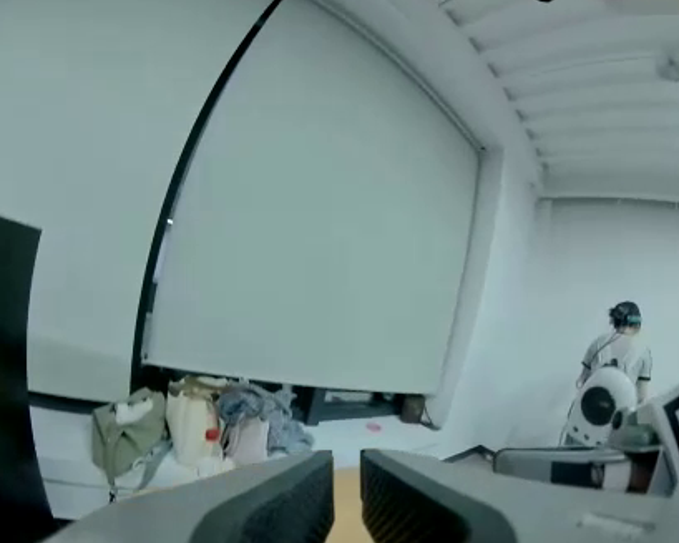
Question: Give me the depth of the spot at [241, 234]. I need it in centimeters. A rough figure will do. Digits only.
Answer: 96

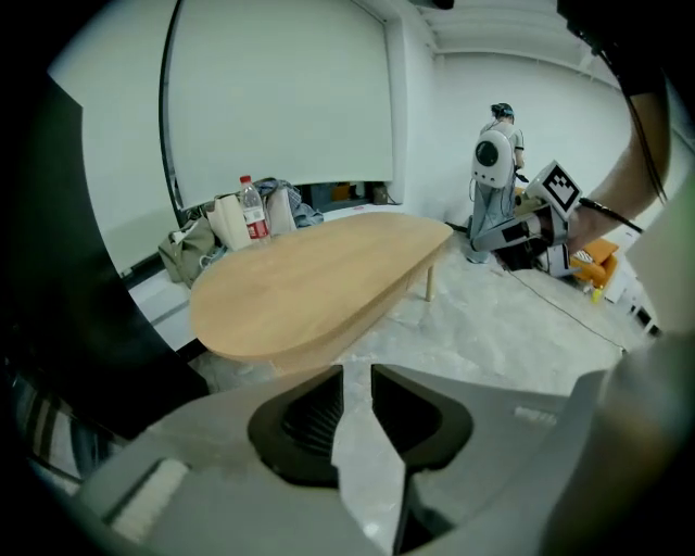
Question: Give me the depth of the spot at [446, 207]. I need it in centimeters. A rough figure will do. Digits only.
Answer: 207

